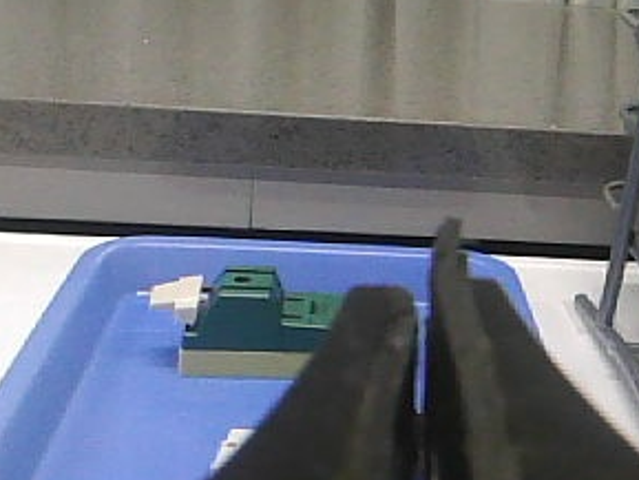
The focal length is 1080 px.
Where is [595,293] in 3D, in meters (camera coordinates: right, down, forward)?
(0.181, 0.035, 0.710)

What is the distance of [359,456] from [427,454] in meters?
0.03

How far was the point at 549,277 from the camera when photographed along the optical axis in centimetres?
73.0

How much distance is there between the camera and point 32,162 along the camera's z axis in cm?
75.8

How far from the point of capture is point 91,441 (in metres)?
0.54

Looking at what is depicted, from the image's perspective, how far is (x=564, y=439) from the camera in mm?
81

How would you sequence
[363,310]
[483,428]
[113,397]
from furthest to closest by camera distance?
[113,397] → [363,310] → [483,428]

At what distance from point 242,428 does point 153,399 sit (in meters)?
0.05

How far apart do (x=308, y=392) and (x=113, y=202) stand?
2.269ft

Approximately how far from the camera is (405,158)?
74.3 cm

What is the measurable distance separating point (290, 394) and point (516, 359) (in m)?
0.02

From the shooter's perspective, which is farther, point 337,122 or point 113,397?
point 337,122

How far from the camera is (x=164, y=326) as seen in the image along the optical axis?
64.5cm

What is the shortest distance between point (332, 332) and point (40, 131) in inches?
26.46

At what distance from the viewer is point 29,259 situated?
0.73m

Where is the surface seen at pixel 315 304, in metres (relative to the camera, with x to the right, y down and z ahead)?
(-0.002, 0.035, 0.608)

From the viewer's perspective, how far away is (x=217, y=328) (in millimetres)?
586

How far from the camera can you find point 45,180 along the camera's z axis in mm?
764

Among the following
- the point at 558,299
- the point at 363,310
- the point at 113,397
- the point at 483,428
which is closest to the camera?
the point at 483,428

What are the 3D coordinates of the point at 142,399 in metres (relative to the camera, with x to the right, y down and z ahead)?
(-0.087, 0.078, 0.571)

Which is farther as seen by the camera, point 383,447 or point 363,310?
point 363,310

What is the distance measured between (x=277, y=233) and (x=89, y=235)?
12.9 cm

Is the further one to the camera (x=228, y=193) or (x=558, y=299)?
(x=228, y=193)
